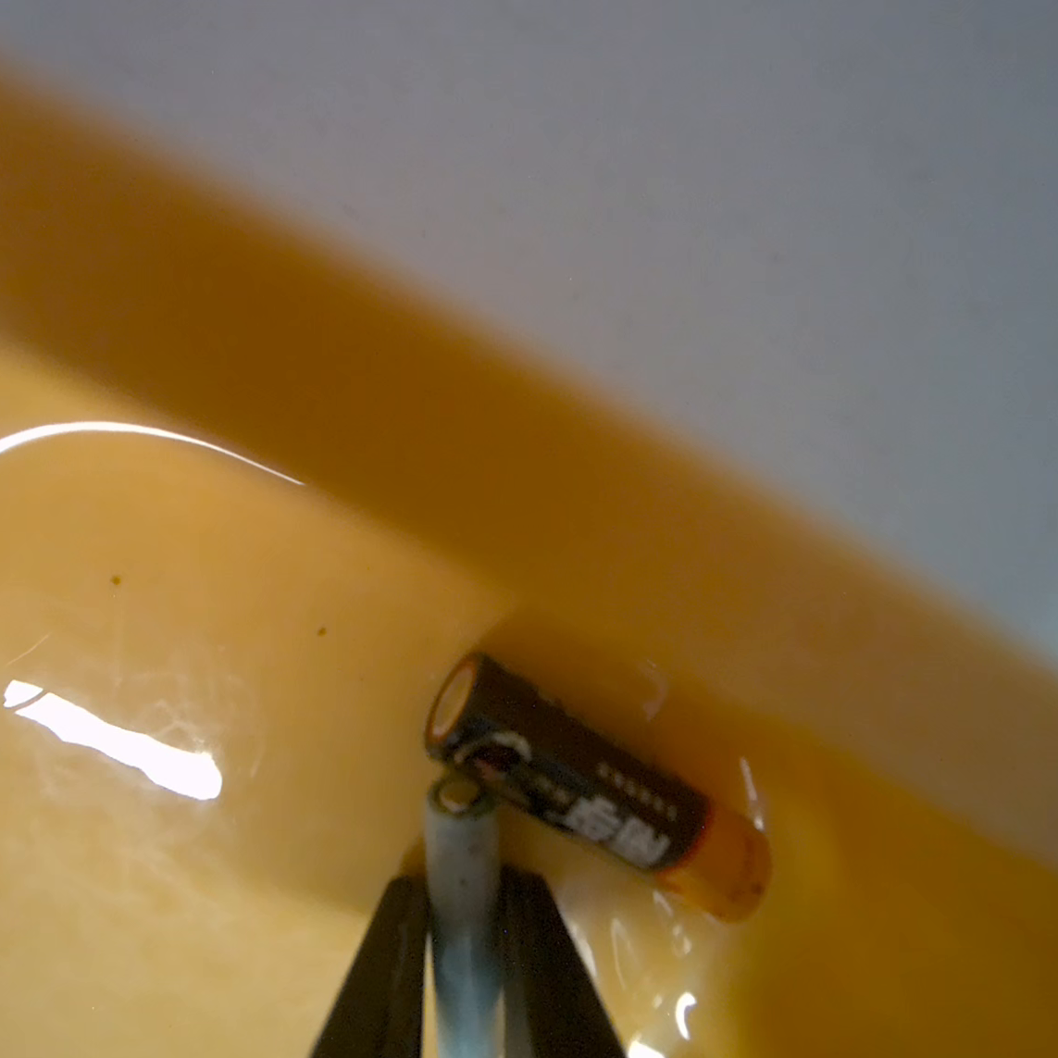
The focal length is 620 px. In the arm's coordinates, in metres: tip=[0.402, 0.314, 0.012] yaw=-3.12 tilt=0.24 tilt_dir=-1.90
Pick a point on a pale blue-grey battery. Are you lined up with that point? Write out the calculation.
Pale blue-grey battery: at (466, 923)
Spot straight below the gripper: (456, 907)
Gap right in the image ≈ 0.000 m
Gap up in the image ≈ 0.006 m (as if seen from straight overhead; perspective puts the point's pixel below the landing spot)
Image right, in the arm's axes = (cos(yaw), sin(yaw)) = (cos(-3.12), sin(-3.12)) = (-1.000, -0.022)
Image up, in the arm's axes = (-sin(yaw), cos(yaw)) = (0.022, -1.000)
Move = gap right · image right + gap up · image up = 0.000 · (-1.000, -0.022) + 0.006 · (0.022, -1.000) = (0.000, -0.006) m
Goal = tip + move = (0.402, 0.314) + (0.000, -0.006) = (0.402, 0.308) m
Length of the move = √(0.000² + (-0.006)²) = 0.006 m
Lined up (within 0.02 m)? 0.006 < 0.02, so yes
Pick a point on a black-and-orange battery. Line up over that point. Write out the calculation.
Black-and-orange battery: at (598, 790)
Spot straight below the gripper: (456, 907)
Gap right in the image ≈ 0.017 m
Gap up in the image ≈ 0.027 m
Image right, in the arm's axes = (cos(yaw), sin(yaw)) = (cos(-3.12), sin(-3.12)) = (-1.000, -0.022)
Image up, in the arm's axes = (-sin(yaw), cos(yaw)) = (0.022, -1.000)
Move = gap right · image right + gap up · image up = 0.017 · (-1.000, -0.022) + 0.027 · (0.022, -1.000) = (-0.016, -0.027) m
Goal = tip + move = (0.402, 0.314) + (-0.016, -0.027) = (0.386, 0.287) m
Length of the move = √((-0.016)² + (-0.027)²) = 0.031 m
Lined up before moving (within 0.02 m)? 0.031 ≥ 0.02, so no
